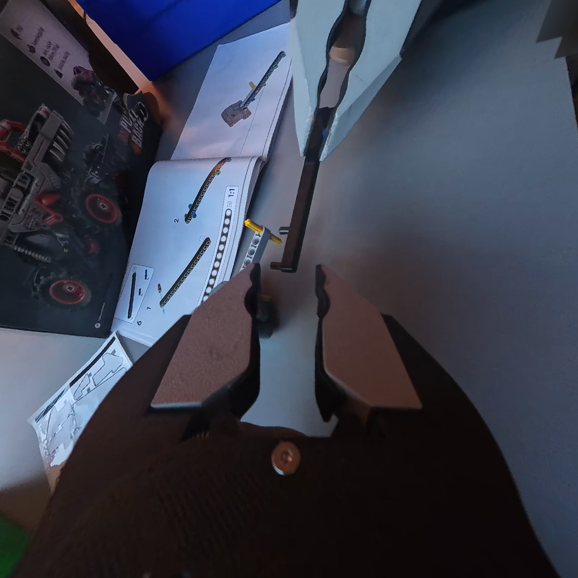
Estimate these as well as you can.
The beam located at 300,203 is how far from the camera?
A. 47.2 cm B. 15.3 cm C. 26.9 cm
B. 15.3 cm
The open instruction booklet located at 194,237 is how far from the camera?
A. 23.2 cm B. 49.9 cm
A. 23.2 cm
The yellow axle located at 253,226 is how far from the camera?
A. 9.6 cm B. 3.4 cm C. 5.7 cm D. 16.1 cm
D. 16.1 cm
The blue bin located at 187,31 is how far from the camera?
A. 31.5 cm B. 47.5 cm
A. 31.5 cm
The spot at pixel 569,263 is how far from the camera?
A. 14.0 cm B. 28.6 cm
A. 14.0 cm
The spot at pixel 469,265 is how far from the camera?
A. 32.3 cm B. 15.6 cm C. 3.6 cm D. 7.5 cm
B. 15.6 cm
